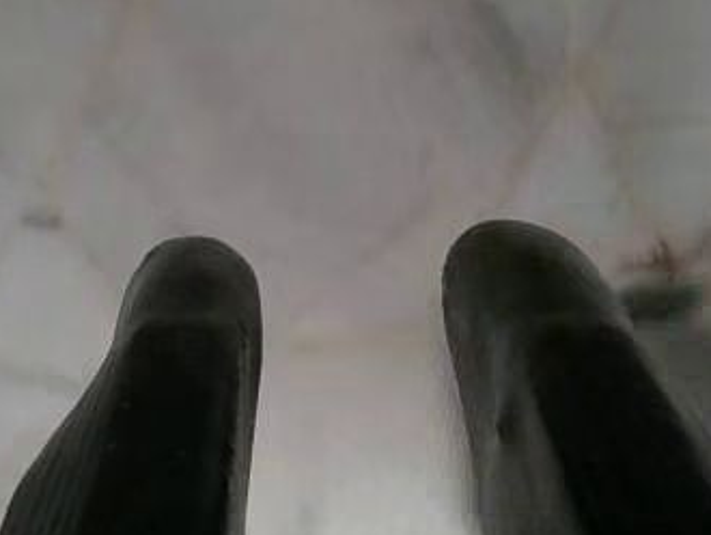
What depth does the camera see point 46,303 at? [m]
~0.66m
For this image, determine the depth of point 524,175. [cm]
~63cm
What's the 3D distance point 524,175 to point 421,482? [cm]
~23cm
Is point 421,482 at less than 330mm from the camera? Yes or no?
no
